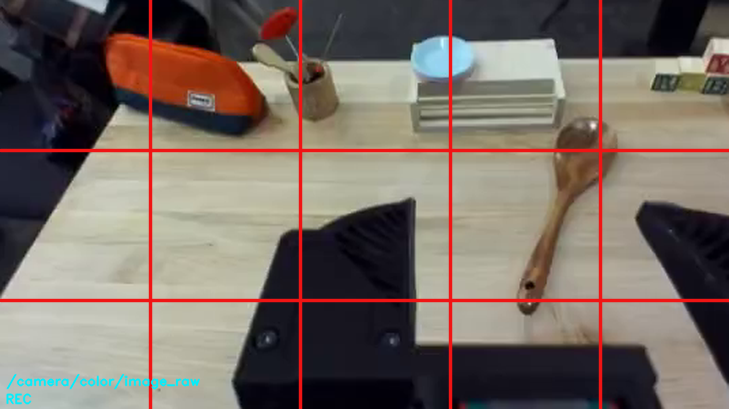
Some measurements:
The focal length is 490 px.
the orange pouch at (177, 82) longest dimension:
23.2 centimetres
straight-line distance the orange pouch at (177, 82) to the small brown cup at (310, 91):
17.2 centimetres
